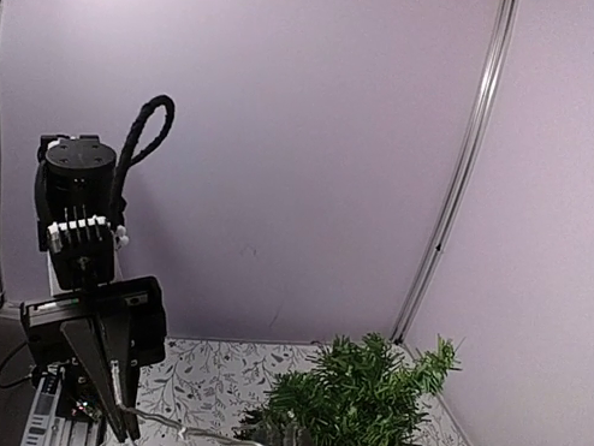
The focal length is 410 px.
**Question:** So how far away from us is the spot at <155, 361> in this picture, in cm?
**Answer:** 27.9

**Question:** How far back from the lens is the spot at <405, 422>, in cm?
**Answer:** 29.6

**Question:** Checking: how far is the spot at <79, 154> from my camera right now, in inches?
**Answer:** 10.8

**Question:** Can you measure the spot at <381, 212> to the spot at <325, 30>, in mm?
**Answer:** 417

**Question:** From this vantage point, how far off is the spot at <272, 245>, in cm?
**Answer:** 88.4

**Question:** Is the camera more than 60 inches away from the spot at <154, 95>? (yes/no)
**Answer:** no

